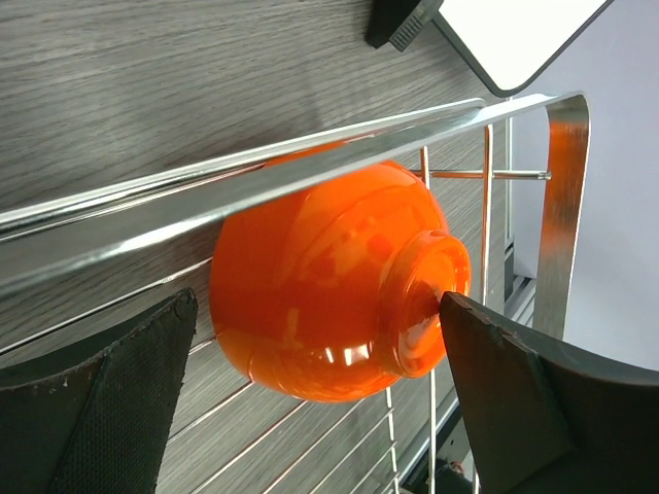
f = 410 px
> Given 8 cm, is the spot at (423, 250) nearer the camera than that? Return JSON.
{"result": false}
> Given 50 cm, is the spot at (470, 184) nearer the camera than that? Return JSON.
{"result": true}
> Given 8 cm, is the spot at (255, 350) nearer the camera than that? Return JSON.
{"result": false}
